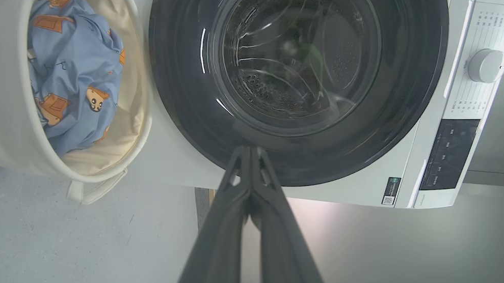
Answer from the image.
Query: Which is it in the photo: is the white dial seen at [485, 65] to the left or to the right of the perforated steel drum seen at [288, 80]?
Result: right
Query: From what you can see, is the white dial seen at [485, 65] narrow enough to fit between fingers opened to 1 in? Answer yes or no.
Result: no
